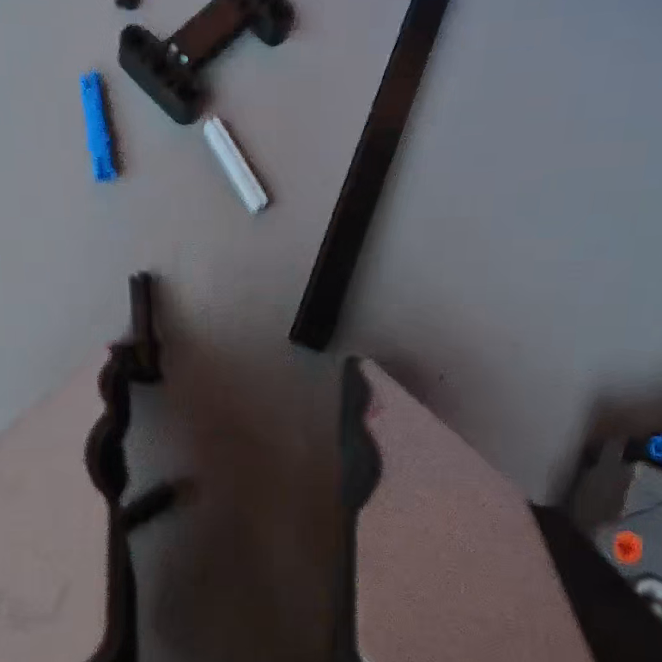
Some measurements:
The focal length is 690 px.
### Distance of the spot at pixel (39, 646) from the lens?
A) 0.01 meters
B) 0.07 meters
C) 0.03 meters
B

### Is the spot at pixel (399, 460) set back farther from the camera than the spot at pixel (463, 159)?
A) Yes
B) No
B

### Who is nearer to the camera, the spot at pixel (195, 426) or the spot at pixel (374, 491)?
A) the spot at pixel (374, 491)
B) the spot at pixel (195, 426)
A

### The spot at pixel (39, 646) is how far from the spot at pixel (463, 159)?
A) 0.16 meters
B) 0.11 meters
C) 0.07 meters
A

